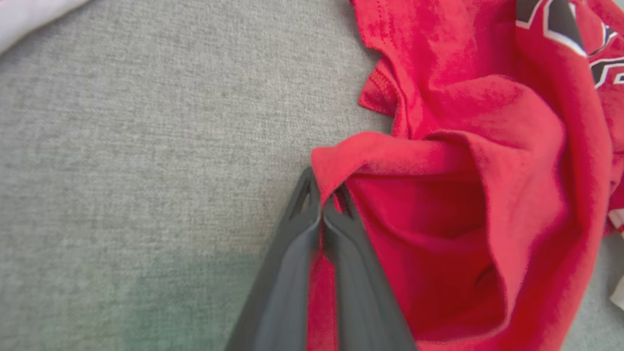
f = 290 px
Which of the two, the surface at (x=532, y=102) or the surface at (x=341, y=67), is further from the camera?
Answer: The surface at (x=341, y=67).
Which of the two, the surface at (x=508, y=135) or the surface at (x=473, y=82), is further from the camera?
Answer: The surface at (x=473, y=82).
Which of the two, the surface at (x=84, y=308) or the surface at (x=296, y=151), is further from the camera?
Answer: The surface at (x=296, y=151).
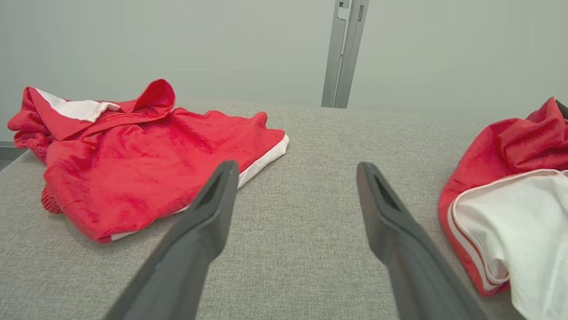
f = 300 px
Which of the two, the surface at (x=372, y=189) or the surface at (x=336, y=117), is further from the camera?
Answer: The surface at (x=336, y=117).
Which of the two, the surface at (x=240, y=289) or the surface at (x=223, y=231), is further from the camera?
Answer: The surface at (x=240, y=289).
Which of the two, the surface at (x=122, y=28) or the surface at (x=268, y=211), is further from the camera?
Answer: The surface at (x=122, y=28).
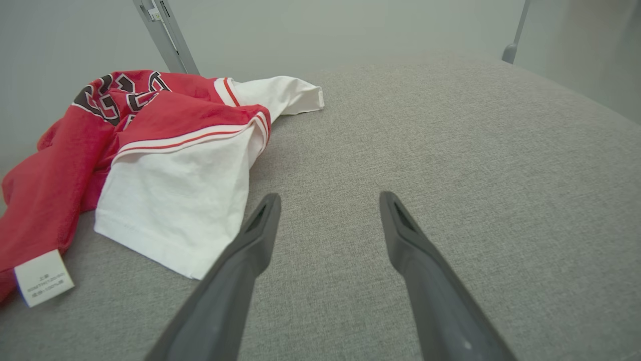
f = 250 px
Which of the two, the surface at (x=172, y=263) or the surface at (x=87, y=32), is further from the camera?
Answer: The surface at (x=87, y=32).
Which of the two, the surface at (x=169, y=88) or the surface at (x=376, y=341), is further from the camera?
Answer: The surface at (x=169, y=88).
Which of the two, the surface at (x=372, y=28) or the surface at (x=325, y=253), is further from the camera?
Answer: The surface at (x=372, y=28).
